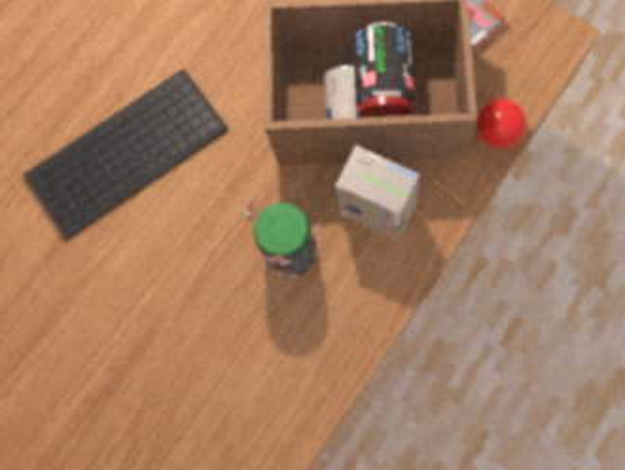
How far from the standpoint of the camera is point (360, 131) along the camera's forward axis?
132.1 centimetres

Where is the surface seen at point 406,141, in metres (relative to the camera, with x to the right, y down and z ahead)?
(0.139, -0.139, 1.365)

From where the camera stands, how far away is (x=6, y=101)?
152.8 centimetres

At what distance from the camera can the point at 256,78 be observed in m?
1.505

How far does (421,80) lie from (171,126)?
407mm

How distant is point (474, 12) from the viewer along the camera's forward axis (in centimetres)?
147.4

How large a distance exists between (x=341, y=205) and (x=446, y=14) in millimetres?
331

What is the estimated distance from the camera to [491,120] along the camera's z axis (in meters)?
1.388

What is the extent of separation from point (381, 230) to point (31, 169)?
557 millimetres

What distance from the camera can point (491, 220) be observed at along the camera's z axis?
7.447ft

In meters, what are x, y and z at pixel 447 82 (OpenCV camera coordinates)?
(0.219, -0.247, 1.475)

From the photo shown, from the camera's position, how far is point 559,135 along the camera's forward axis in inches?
90.82

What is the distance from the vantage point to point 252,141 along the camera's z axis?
4.856ft
